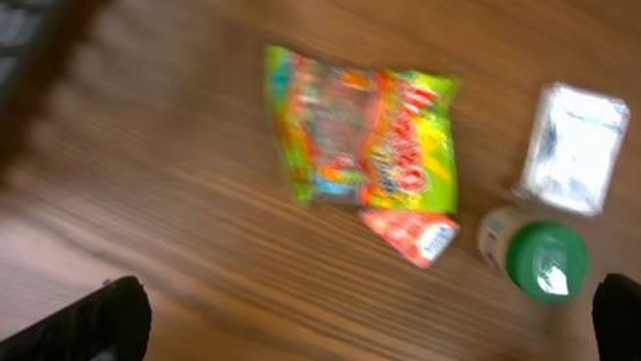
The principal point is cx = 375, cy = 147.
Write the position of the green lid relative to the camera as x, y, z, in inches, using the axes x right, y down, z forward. [5.5, 3.3, 13.8]
